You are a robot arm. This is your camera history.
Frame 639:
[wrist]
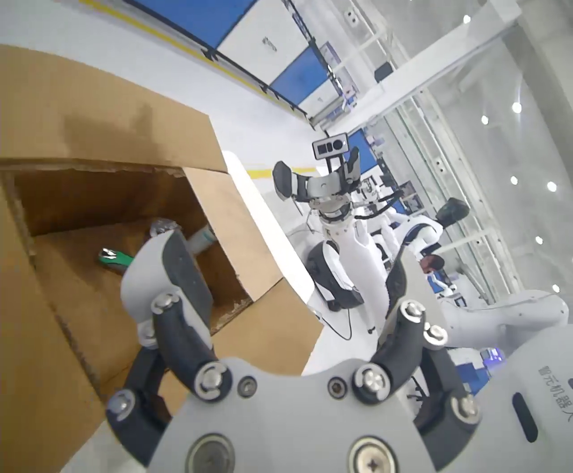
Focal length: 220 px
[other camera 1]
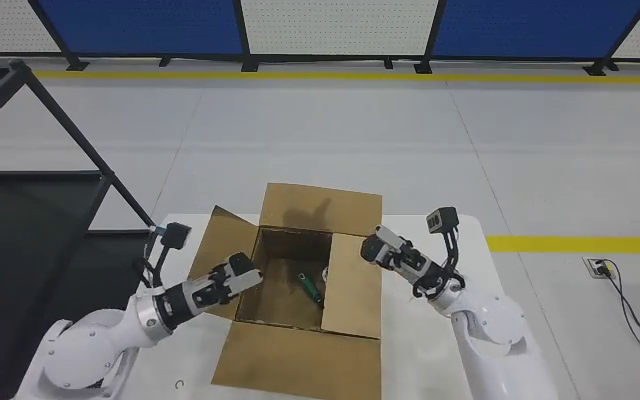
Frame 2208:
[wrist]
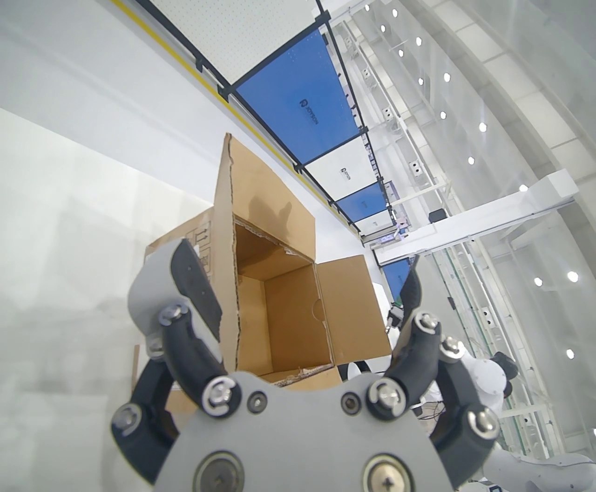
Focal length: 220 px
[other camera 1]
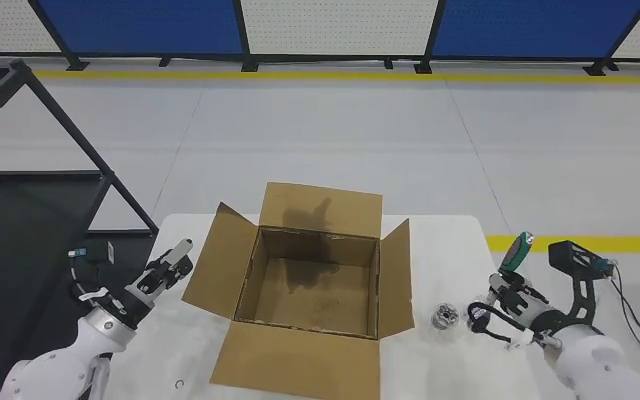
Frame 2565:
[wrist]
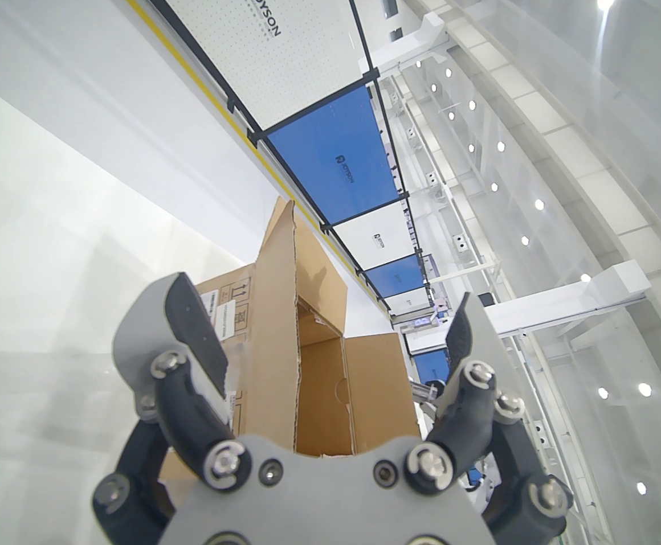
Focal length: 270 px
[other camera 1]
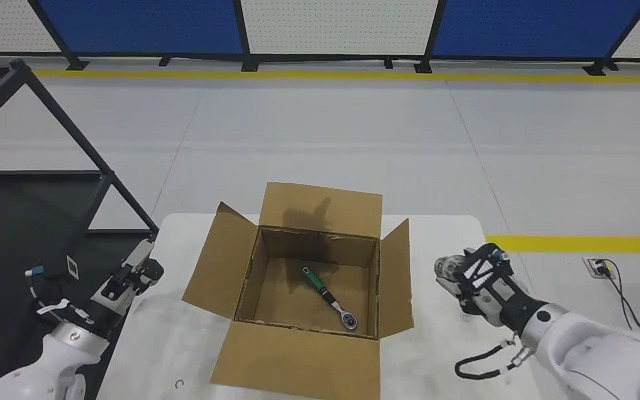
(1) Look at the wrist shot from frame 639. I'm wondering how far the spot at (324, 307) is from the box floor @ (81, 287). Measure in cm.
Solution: 202 cm
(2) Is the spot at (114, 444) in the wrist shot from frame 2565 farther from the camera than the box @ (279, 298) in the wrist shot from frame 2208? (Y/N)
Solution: N
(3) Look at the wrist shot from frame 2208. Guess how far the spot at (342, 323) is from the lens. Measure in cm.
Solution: 48 cm
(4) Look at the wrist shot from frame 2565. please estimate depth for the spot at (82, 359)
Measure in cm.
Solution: 27 cm
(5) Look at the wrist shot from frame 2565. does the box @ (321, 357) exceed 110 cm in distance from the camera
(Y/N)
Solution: N
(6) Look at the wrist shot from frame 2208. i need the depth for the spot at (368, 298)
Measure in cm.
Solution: 49 cm
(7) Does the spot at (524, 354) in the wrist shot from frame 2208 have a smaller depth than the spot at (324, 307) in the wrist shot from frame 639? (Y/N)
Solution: N
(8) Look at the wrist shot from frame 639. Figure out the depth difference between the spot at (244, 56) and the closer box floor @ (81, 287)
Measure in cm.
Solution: 247 cm
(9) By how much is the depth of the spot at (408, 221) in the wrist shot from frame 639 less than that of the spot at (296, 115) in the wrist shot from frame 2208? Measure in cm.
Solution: 67 cm
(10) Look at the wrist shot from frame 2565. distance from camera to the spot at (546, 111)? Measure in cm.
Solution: 503 cm
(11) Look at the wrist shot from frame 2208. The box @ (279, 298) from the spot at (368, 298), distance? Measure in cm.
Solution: 21 cm
